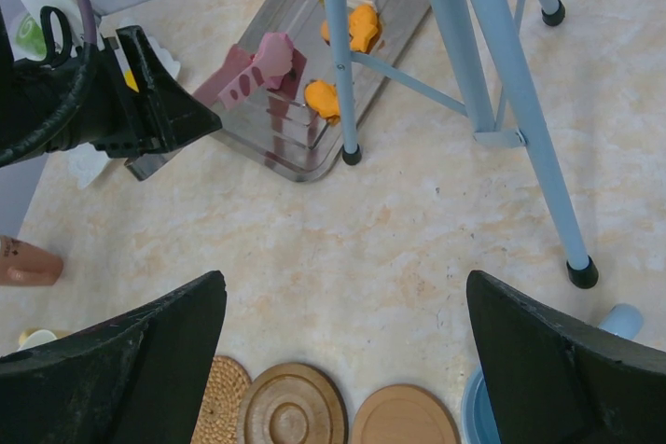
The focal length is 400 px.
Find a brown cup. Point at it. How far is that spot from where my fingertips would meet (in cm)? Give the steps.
Where the fingertips would meet: pixel (345, 278), depth ≈ 14.9 cm
Brown cup: pixel (8, 262), depth ≈ 53.0 cm
Forward = object depth - fingertip depth = 53.0 - 14.9 = 38.1 cm
Right of the fingertips ≈ -45.9 cm
Down from the fingertips ≈ 3.2 cm
Total distance = sqrt(forward^2 + right^2 + down^2) = sqrt(38.1^2 + (-45.9)^2 + 3.2^2) = 59.7 cm
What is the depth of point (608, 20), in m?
0.364
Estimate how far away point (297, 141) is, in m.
0.478
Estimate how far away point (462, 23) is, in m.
0.236
